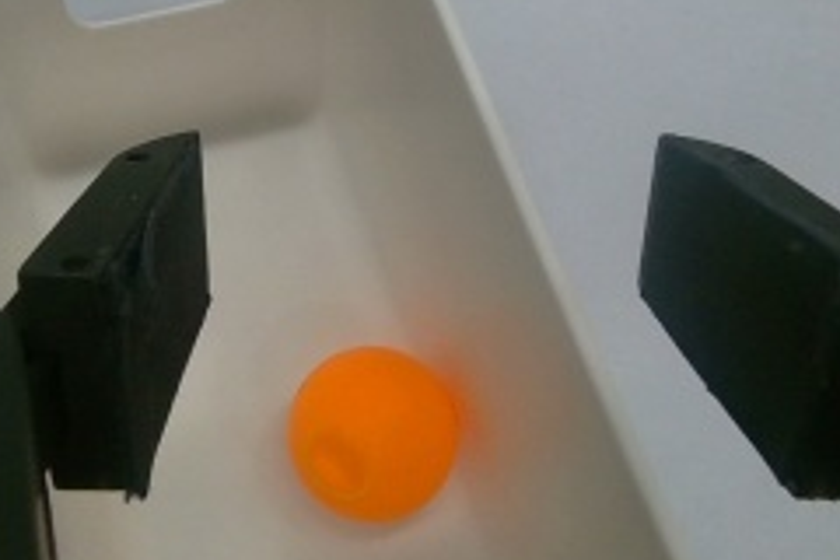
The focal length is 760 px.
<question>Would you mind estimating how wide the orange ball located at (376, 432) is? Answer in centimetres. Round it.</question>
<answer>4</answer>
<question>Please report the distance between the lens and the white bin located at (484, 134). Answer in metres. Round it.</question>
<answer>0.14</answer>
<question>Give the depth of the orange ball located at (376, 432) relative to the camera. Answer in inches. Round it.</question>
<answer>8</answer>
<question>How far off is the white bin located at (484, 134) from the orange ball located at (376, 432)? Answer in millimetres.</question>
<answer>94</answer>
